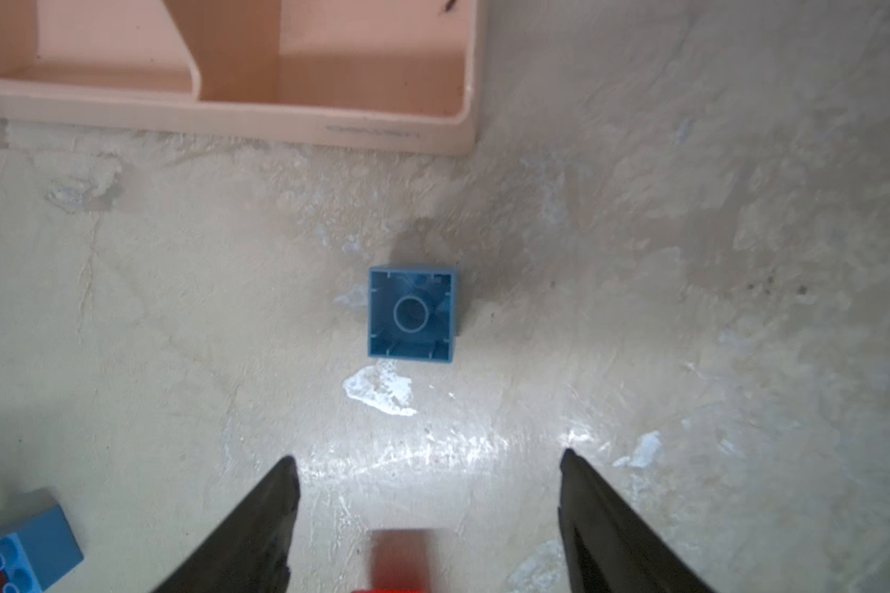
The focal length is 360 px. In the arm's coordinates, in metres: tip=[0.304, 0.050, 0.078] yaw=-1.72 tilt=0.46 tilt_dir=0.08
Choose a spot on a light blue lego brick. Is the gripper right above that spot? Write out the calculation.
Light blue lego brick: at (36, 553)
Where the gripper would land: (448, 400)
Gap right in the image ≈ -0.205 m
Gap up in the image ≈ -0.079 m
Image right, in the arm's axes = (cos(yaw), sin(yaw)) = (cos(-1.72), sin(-1.72)) = (-0.149, -0.989)
Image up, in the arm's axes = (-sin(yaw), cos(yaw)) = (0.989, -0.149)
Move = gap right × image right + gap up × image up = -0.205 × (-0.149, -0.989) + (-0.079) × (0.989, -0.149) = (-0.048, 0.215) m
Target = tip + move = (0.304, 0.050) + (-0.048, 0.215) = (0.256, 0.265) m
Distance to move = √((-0.048)² + 0.215²) = 0.220 m
Lined up (within 0.02 m)? 0.220 ≥ 0.02, so no
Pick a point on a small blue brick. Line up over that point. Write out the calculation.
Small blue brick: at (412, 295)
Where the gripper would land: (448, 400)
Gap right in the image ≈ -0.013 m
Gap up in the image ≈ 0.045 m
Image right, in the arm's axes = (cos(yaw), sin(yaw)) = (cos(-1.72), sin(-1.72)) = (-0.149, -0.989)
Image up, in the arm's axes = (-sin(yaw), cos(yaw)) = (0.989, -0.149)
Move = gap right × image right + gap up × image up = -0.013 × (-0.149, -0.989) + 0.045 × (0.989, -0.149) = (0.046, 0.006) m
Target = tip + move = (0.304, 0.050) + (0.046, 0.006) = (0.350, 0.056) m
Distance to move = √(0.046² + 0.006²) = 0.046 m
Lined up to begin with (within 0.02 m)? 0.046 ≥ 0.02, so no
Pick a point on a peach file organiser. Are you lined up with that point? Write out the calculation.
Peach file organiser: at (298, 51)
Where the gripper would land: (448, 400)
Gap right in the image ≈ -0.059 m
Gap up in the image ≈ 0.133 m
Image right, in the arm's axes = (cos(yaw), sin(yaw)) = (cos(-1.72), sin(-1.72)) = (-0.149, -0.989)
Image up, in the arm's axes = (-sin(yaw), cos(yaw)) = (0.989, -0.149)
Move = gap right × image right + gap up × image up = -0.059 × (-0.149, -0.989) + 0.133 × (0.989, -0.149) = (0.140, 0.039) m
Target = tip + move = (0.304, 0.050) + (0.140, 0.039) = (0.444, 0.089) m
Distance to move = √(0.140² + 0.039²) = 0.145 m
Lined up (within 0.02 m)? 0.145 ≥ 0.02, so no
